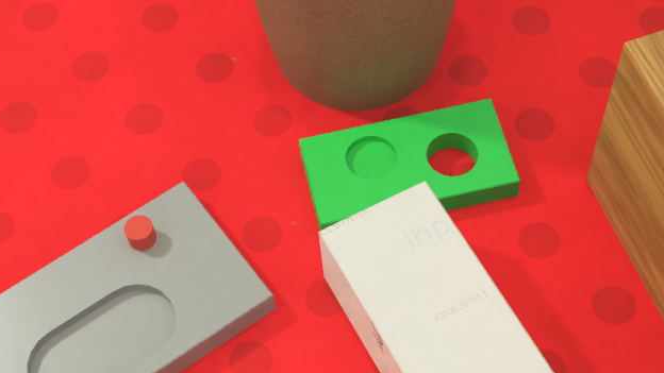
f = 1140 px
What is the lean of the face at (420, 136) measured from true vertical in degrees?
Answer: 90 deg.
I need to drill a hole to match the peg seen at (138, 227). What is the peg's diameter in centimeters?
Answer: 1.1 centimetres.
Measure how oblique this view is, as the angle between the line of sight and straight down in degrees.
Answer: 31 deg.
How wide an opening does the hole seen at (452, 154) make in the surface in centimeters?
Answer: 2.0 centimetres.
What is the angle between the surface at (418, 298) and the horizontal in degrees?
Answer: 0 deg.
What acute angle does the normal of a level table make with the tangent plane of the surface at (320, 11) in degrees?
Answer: 2 deg.
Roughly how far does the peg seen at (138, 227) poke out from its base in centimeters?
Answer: 0.8 centimetres.
